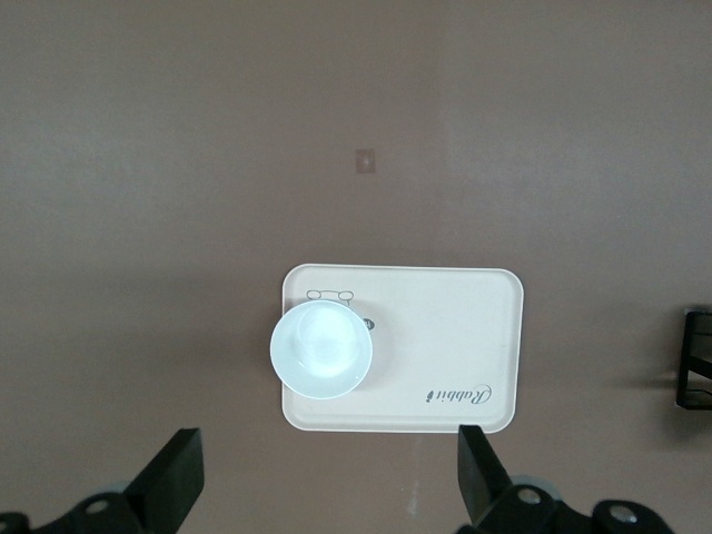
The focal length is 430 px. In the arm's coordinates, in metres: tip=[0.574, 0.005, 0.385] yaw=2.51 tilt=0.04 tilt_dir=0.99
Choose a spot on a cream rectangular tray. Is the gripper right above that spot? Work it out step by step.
Cream rectangular tray: pixel (446, 325)
Where the gripper would land: (351, 281)
Offset right in the picture: about 0.122 m
Offset up in the picture: about -0.060 m
Picture right, in the arm's axes = (cos(yaw), sin(yaw)) = (cos(2.51), sin(2.51)) = (-0.807, 0.590)
Picture up, in the arm's axes = (-sin(yaw), cos(yaw)) = (-0.590, -0.807)
Move = offset right * picture right + offset up * picture up = 0.122 * (-0.807, 0.590) + (-0.060) * (-0.590, -0.807) = (-0.063, 0.120) m
Target = tip + move = (0.574, 0.005) + (-0.063, 0.120) = (0.511, 0.125) m
Distance to move = sqrt((-0.063)^2 + 0.120^2) = 0.136 m
Lined up (within 0.02 m)? 0.136 >= 0.02, so no
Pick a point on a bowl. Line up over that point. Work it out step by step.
Bowl: pixel (319, 345)
Where the gripper would land: (351, 281)
Offset right in the picture: about -0.041 m
Offset up in the picture: about -0.078 m
Picture right, in the arm's axes = (cos(yaw), sin(yaw)) = (cos(2.51), sin(2.51)) = (-0.807, 0.590)
Picture up, in the arm's axes = (-sin(yaw), cos(yaw)) = (-0.590, -0.807)
Move = offset right * picture right + offset up * picture up = -0.041 * (-0.807, 0.590) + (-0.078) * (-0.590, -0.807) = (0.079, 0.039) m
Target = tip + move = (0.574, 0.005) + (0.079, 0.039) = (0.653, 0.044) m
Distance to move = sqrt(0.079^2 + 0.039^2) = 0.088 m
Lined up before moving (within 0.02 m)? 0.088 >= 0.02, so no
